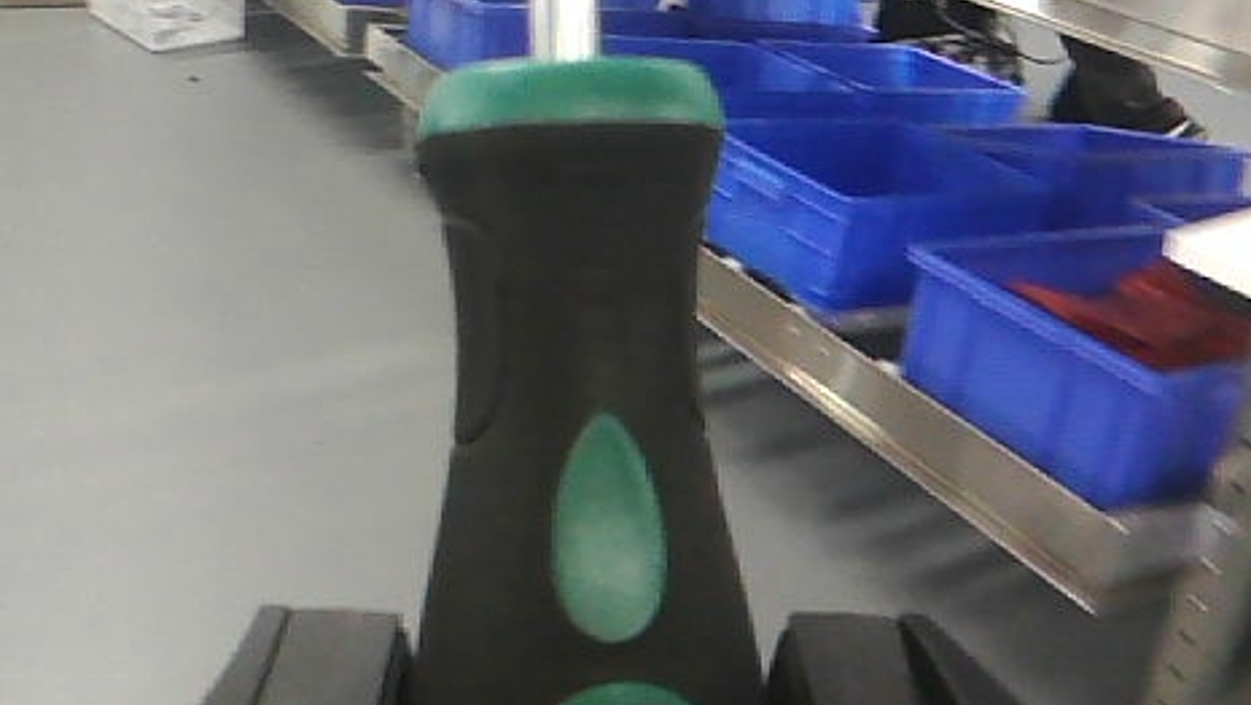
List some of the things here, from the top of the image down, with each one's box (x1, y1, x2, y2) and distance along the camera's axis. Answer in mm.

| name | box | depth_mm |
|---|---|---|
| blue plastic bin | [605, 35, 872, 121] | 2443 |
| blue plastic bin | [772, 43, 1025, 126] | 2650 |
| blue plastic bin | [708, 118, 1047, 312] | 1669 |
| blue plastic bin | [952, 124, 1251, 229] | 1914 |
| red item | [1012, 258, 1251, 371] | 1640 |

